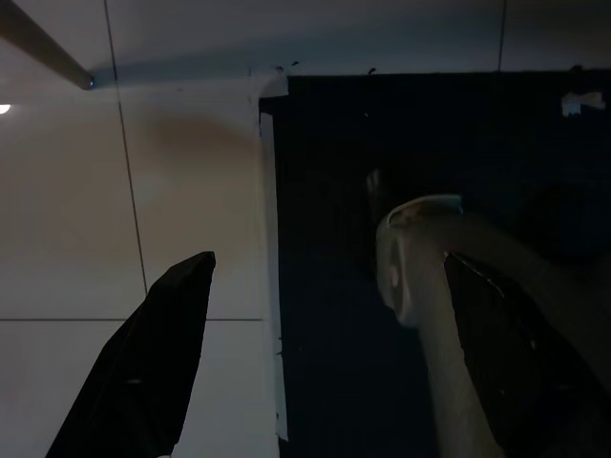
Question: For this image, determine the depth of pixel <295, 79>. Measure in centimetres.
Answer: 58.4 centimetres

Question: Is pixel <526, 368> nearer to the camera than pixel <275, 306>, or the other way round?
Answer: pixel <526, 368>

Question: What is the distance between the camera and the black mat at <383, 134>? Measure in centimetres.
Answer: 59.8 centimetres

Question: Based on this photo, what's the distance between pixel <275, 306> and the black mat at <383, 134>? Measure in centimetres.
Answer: 34.1 centimetres

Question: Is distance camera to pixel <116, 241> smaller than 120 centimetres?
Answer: yes

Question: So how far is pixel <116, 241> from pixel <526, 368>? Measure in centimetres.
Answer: 69.5 centimetres

